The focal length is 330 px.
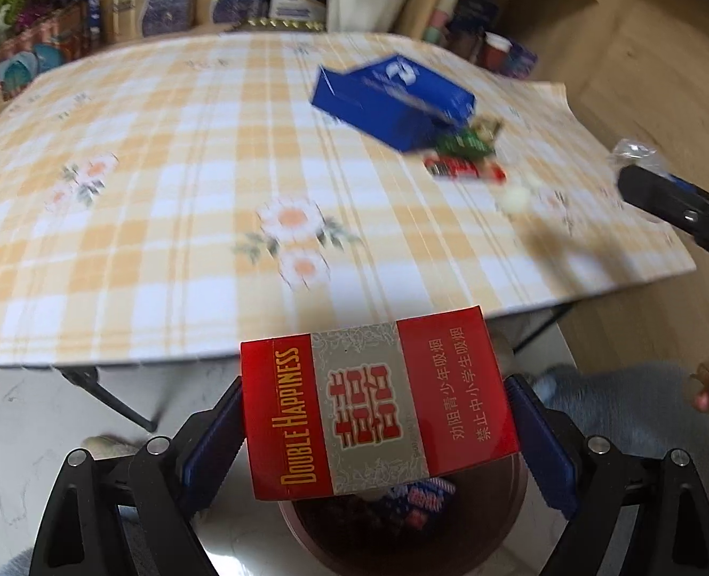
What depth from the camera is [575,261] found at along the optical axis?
24.5 centimetres

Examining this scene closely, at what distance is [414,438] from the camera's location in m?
0.09

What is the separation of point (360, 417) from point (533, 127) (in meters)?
0.53

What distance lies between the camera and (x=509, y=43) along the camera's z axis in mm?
567

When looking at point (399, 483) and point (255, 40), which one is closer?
point (399, 483)

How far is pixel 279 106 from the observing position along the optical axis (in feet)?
0.90

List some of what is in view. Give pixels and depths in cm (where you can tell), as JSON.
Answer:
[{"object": "red Double Happiness cigarette box", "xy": [376, 404], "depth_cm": 9.6}, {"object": "brown trash bin", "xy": [405, 540], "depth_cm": 31.6}, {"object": "clear plastic bag", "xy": [636, 152]}]

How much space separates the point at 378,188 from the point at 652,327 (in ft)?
2.60

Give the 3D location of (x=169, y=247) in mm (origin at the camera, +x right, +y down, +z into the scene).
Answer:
(-106, -23, 166)

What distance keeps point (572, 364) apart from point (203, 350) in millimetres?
985

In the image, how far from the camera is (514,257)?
22.4cm

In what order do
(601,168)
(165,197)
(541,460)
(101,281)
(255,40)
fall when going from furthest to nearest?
(601,168), (255,40), (165,197), (101,281), (541,460)

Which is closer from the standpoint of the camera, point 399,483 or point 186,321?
point 399,483

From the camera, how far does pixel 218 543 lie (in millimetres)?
419

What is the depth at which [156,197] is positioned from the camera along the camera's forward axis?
18.4 centimetres

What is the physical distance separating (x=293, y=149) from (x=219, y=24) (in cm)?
65.5

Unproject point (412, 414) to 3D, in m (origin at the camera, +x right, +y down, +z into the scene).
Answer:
(0.017, 0.038, 0.094)

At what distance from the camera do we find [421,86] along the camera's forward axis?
317 millimetres
